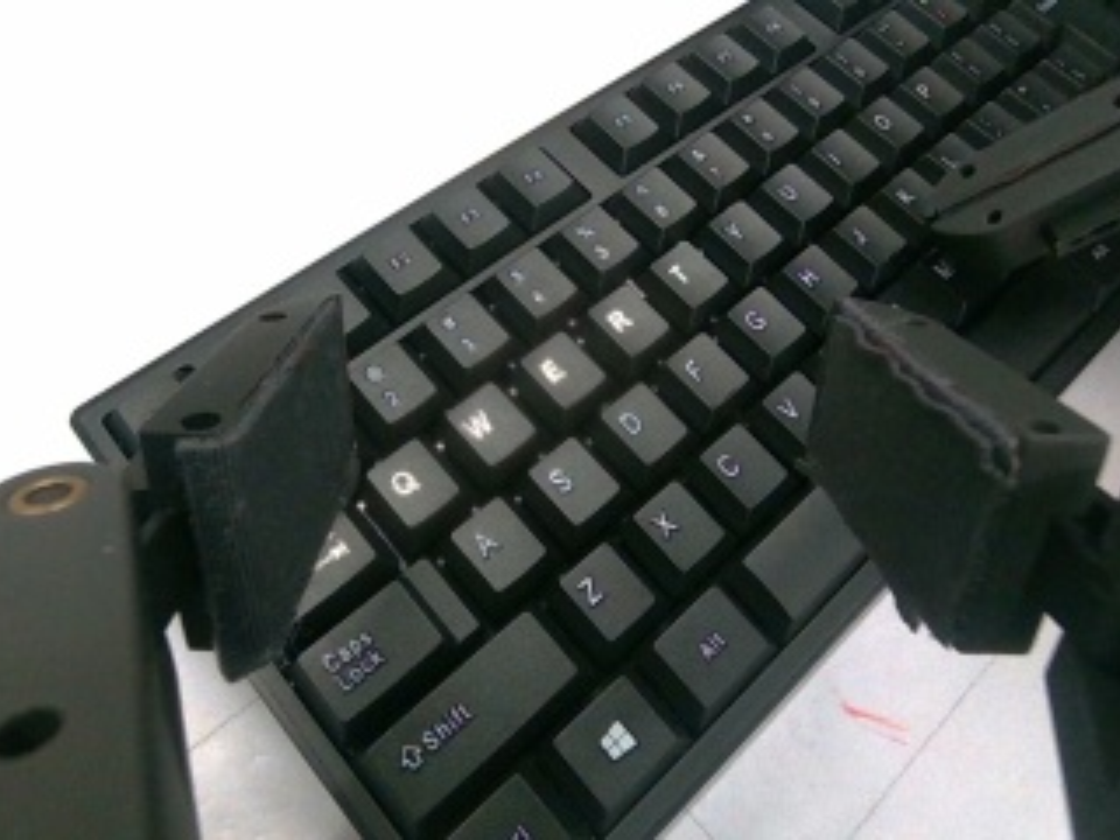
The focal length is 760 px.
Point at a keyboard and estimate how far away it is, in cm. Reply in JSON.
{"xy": [596, 579], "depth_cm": 13.8}
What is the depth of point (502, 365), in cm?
15.7
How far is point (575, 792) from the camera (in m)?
0.125
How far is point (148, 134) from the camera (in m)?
0.196
